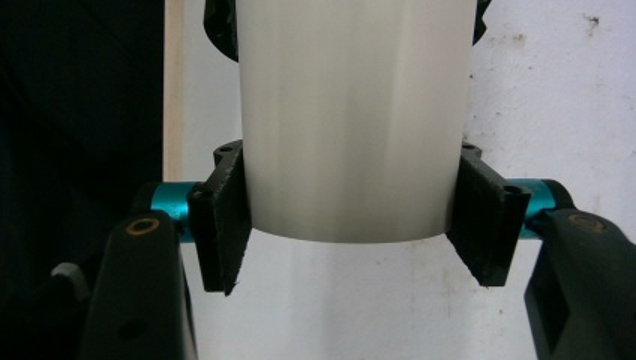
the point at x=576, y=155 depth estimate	205 mm
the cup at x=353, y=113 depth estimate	71 mm
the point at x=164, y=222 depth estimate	68 mm
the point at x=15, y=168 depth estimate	287 mm
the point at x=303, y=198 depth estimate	77 mm
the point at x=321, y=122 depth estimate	73 mm
